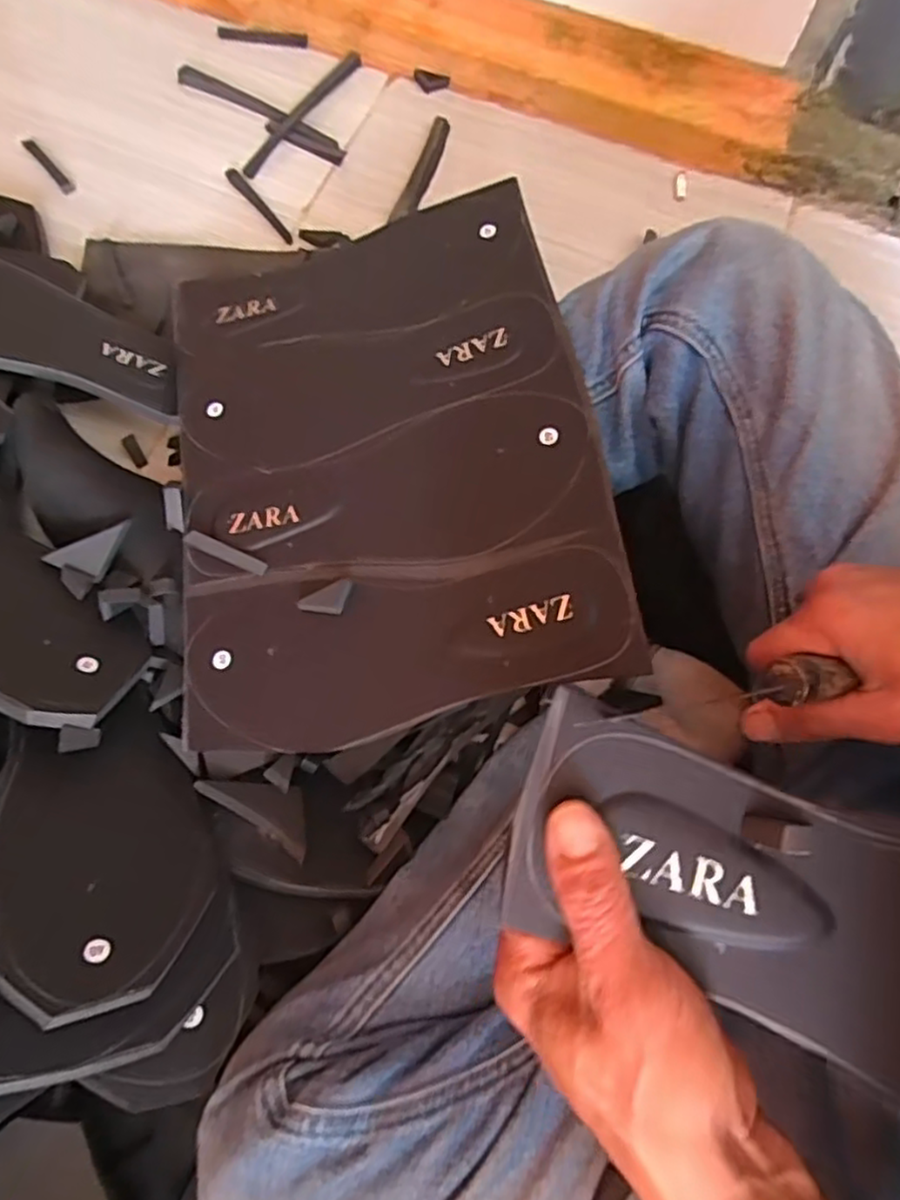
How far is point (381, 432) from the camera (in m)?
0.42
